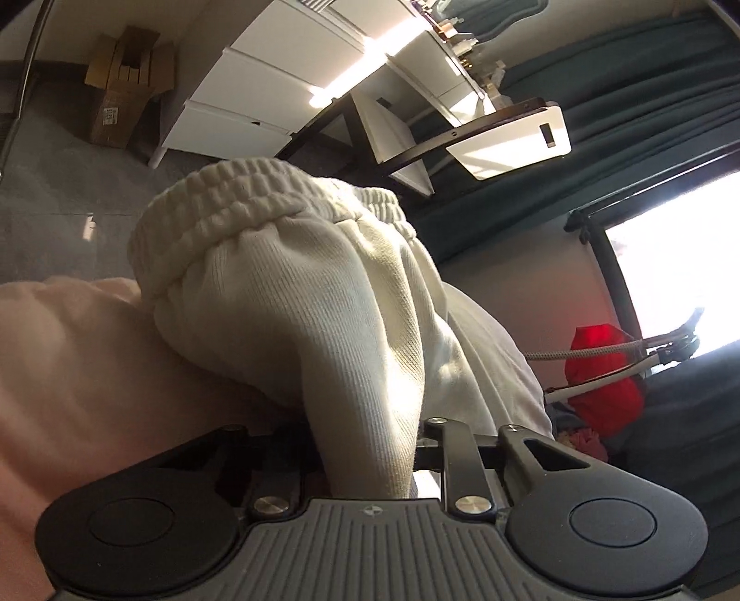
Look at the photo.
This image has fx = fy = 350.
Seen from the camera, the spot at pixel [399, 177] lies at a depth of 40 inches.
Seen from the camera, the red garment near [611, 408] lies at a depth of 38 inches.
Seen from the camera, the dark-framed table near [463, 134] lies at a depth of 32 inches.
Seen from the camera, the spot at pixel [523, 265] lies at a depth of 56 inches.
